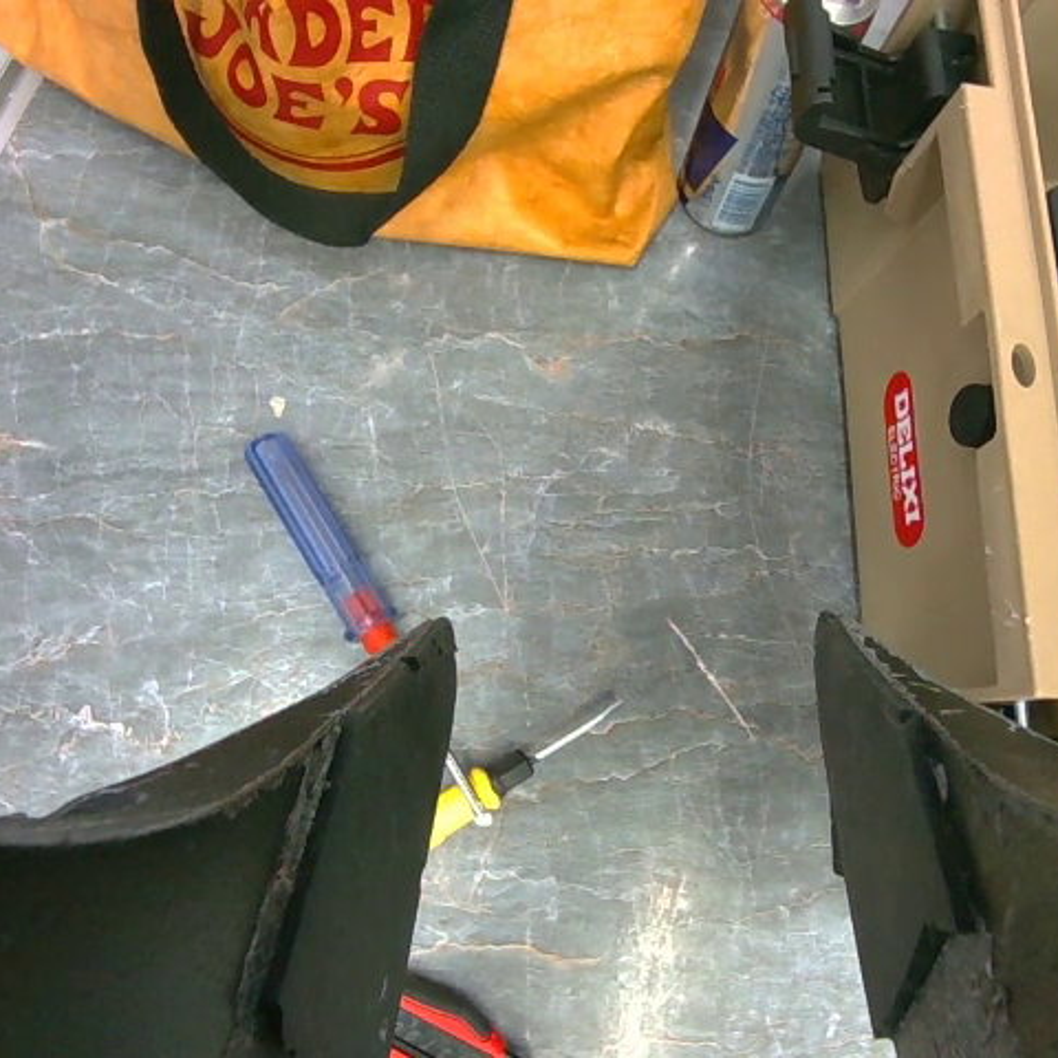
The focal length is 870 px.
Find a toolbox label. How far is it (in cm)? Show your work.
Position in the image: (900, 406)
Endpoints: (896, 373), (910, 544)
Size in pixels = √((910 - 896)² + (544 - 373)²) = 172 px
True size ≈ 7.7 cm
Distance = focal length × true size / size in pixels = 870 × 7.7 / 172 = 38.9 cm
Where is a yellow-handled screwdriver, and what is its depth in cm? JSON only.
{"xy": [492, 781], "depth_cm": 36.1}
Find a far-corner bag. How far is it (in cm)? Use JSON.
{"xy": [463, 122], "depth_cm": 33.5}
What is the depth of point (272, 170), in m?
0.346
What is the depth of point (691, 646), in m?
0.404
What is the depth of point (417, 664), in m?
0.123
